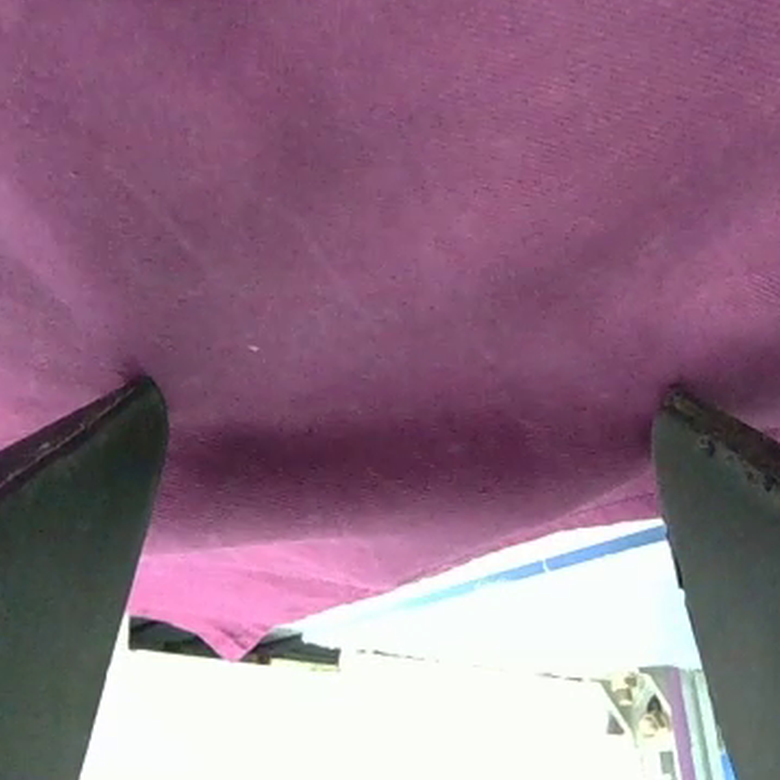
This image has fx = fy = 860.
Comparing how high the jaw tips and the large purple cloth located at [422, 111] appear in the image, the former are lower.
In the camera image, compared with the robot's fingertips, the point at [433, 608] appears lower.
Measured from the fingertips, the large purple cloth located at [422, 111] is 3 in away.
